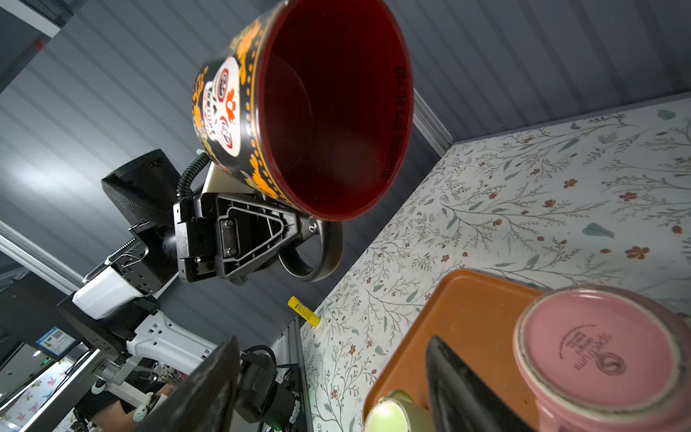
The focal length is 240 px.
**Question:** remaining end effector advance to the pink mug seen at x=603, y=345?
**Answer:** 32 mm forward.

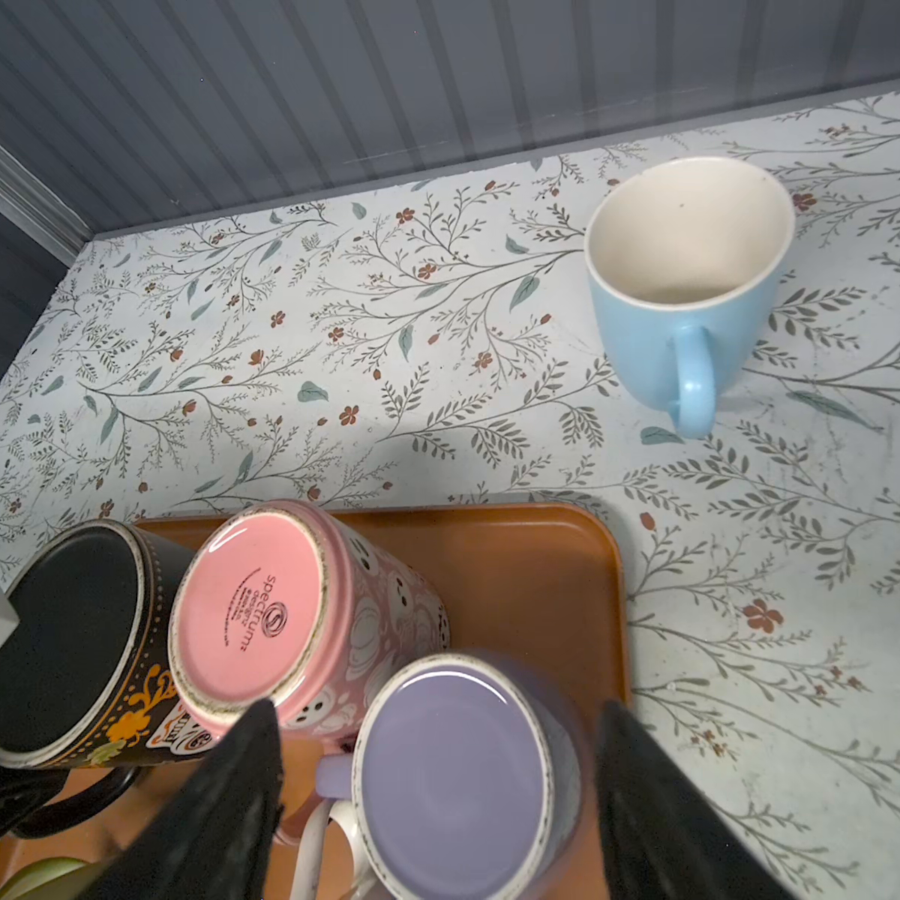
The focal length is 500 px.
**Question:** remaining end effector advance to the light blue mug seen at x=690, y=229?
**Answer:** 211 mm forward.

